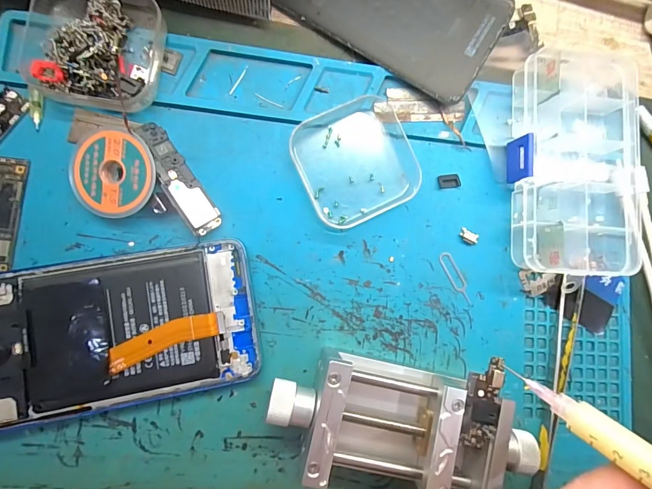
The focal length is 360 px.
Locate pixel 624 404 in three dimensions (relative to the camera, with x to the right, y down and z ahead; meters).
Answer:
(0.180, 0.096, 0.222)

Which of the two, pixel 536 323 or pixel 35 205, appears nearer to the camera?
pixel 35 205

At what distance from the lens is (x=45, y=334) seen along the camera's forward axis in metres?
0.178

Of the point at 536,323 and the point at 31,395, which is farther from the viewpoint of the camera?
the point at 536,323

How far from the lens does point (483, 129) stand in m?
0.217

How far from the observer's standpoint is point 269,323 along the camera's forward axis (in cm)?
20.1

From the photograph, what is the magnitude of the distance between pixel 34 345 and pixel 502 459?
23.4 centimetres

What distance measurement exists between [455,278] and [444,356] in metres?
0.046

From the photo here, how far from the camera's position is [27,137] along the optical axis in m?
0.183

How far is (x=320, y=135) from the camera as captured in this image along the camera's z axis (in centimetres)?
20.4

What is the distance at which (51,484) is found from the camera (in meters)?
0.184

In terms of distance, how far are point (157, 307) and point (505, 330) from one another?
0.644ft

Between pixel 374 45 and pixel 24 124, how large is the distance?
0.197 meters

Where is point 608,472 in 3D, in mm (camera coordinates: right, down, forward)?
(112, 90, 148)

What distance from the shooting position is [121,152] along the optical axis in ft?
0.585

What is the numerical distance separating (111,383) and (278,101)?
0.567 feet

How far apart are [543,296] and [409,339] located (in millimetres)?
88

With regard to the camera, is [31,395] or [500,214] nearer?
[31,395]

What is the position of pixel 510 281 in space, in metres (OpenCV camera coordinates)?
(0.112, 0.022, 0.219)

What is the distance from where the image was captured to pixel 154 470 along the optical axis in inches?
7.47

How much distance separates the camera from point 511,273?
21.9cm
